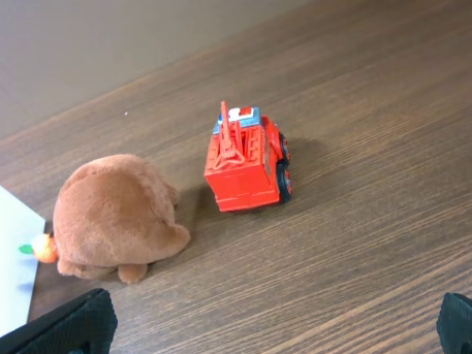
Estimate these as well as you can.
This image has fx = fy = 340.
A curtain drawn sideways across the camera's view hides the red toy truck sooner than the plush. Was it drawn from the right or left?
right
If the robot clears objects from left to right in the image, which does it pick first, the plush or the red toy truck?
the plush
